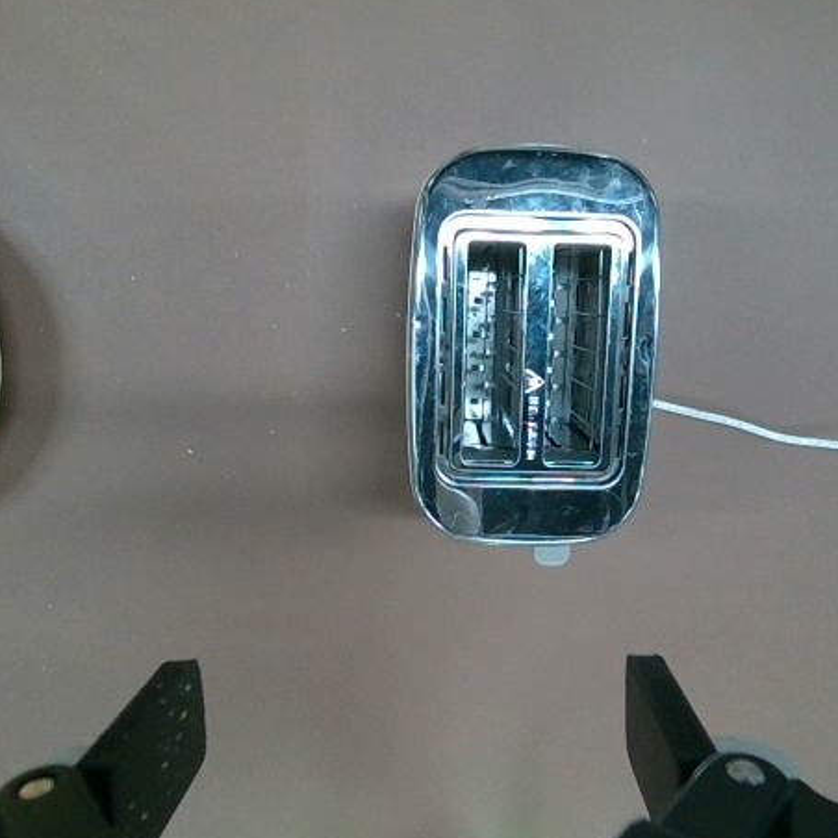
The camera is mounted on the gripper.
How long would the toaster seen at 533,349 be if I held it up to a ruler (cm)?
24.6
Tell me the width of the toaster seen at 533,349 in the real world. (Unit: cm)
15.4
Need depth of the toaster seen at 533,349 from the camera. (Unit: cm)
44.4
